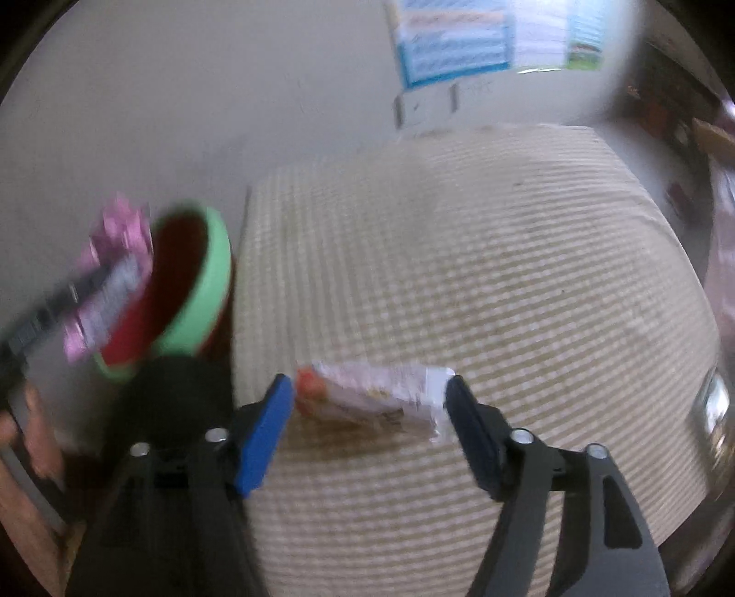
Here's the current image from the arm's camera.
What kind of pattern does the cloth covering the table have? A small beige and white check
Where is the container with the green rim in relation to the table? Next to it, on the left
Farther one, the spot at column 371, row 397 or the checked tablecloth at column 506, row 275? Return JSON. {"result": "checked tablecloth"}
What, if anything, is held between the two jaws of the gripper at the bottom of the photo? Nothing is clearly gripped, though a small crinkled packet lies between the open jaws.
